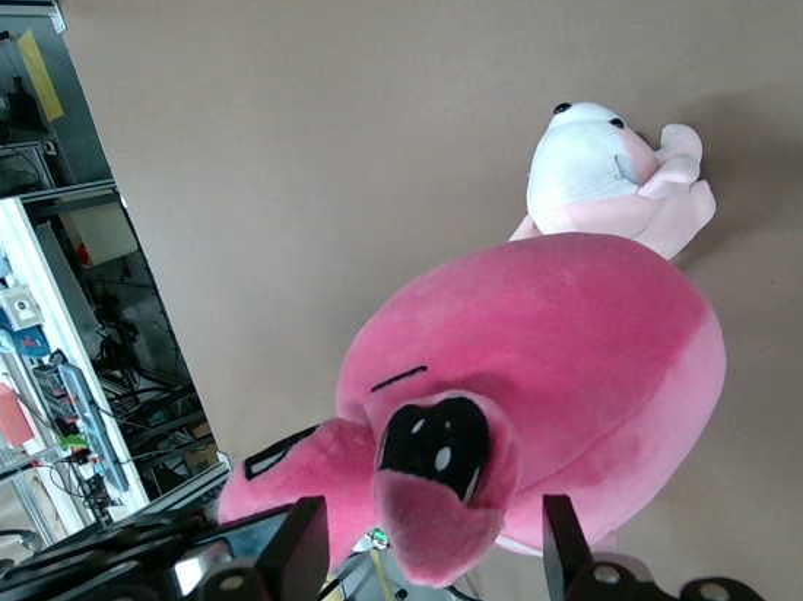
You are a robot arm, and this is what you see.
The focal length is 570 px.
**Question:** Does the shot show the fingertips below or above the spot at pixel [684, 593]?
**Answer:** The fingertips appear above the spot at pixel [684, 593] in the shot.

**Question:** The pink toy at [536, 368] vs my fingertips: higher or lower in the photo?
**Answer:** In the photo, the pink toy at [536, 368] appears higher than the fingertips.

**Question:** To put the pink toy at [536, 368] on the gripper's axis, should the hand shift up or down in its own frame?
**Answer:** It's up in the gripper's frame.

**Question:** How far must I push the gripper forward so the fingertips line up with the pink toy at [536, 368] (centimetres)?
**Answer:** Close to 4.4 centimetres.

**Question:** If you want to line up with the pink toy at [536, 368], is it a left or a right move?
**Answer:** Going by the photo, right.

